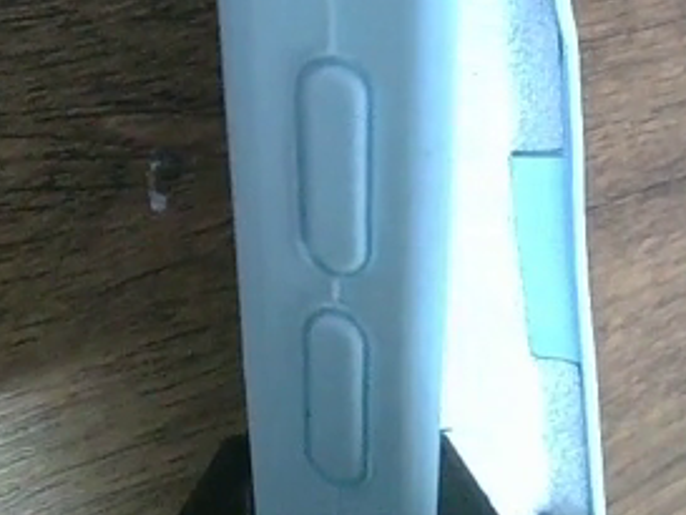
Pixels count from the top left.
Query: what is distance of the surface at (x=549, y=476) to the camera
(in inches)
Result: 5.6
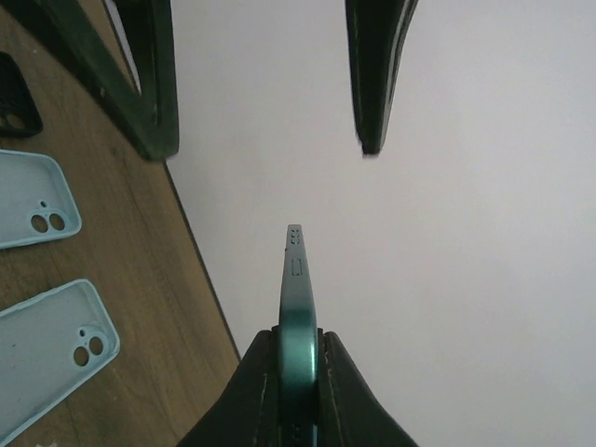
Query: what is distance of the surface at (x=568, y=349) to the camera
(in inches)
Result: 18.2
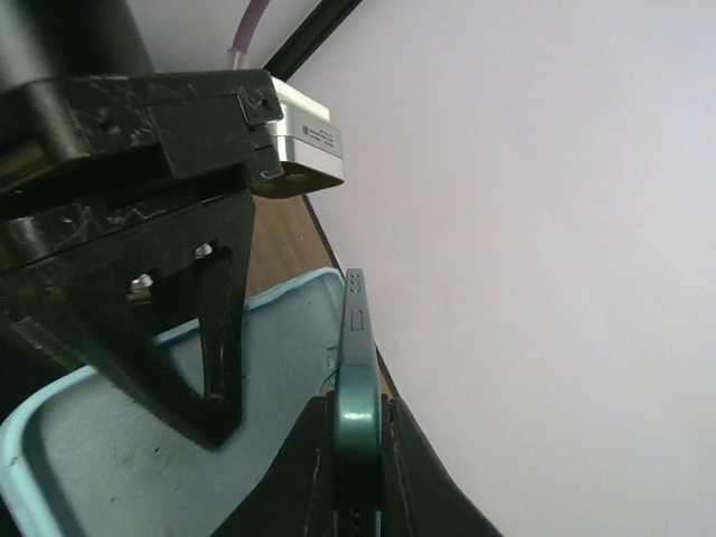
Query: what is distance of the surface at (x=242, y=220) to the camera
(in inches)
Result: 5.2
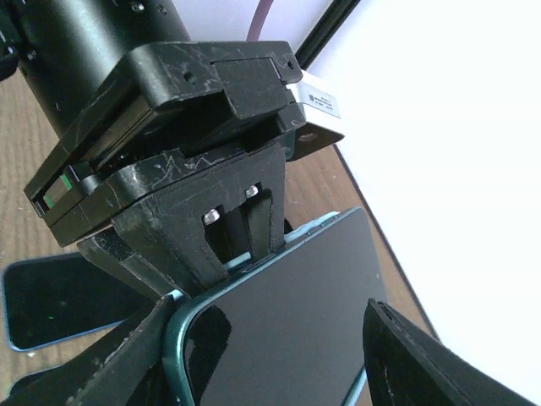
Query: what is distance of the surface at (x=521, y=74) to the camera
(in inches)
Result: 16.4
